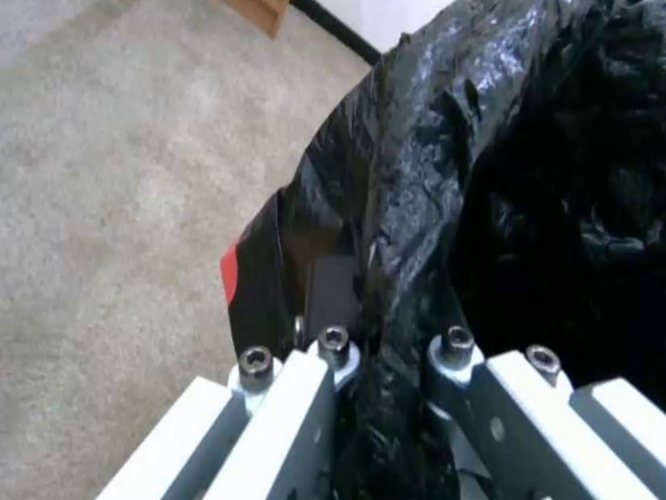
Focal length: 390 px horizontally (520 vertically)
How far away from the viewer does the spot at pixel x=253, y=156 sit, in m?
Looks like 0.708 m.
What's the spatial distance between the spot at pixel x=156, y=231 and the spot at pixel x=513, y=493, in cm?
About 49.6 cm, straight-line.
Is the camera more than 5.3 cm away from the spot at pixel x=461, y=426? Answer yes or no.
yes
